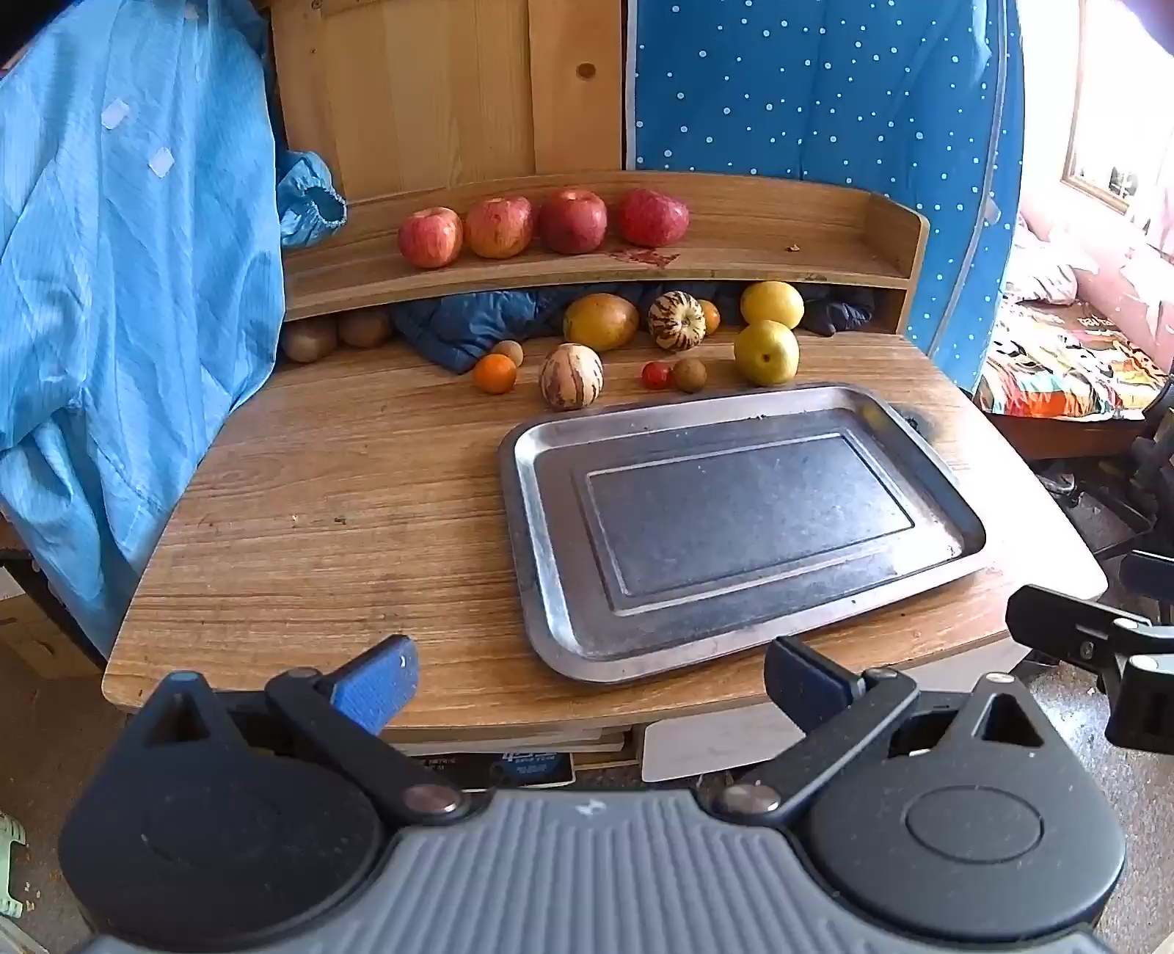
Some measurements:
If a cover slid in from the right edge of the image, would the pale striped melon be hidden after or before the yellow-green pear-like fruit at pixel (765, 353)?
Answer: After
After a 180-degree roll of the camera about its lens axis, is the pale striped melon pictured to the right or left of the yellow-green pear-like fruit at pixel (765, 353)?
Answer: Right
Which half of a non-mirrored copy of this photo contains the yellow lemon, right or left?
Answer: Right
